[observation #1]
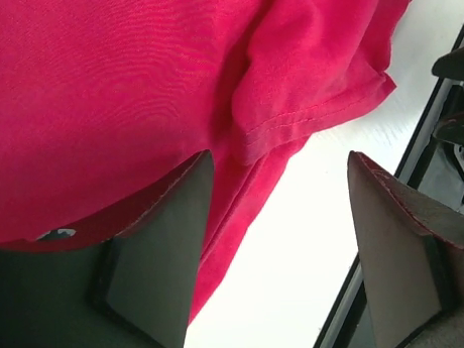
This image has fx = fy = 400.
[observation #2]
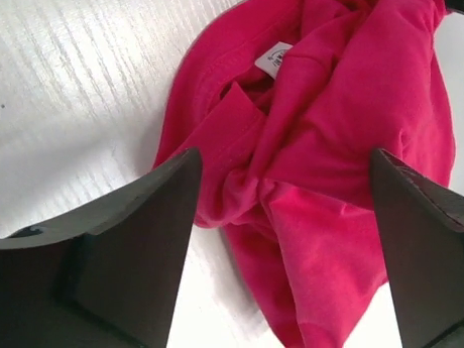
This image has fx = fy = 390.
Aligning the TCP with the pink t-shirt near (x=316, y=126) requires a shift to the right.
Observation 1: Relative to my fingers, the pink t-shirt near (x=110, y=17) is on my left.
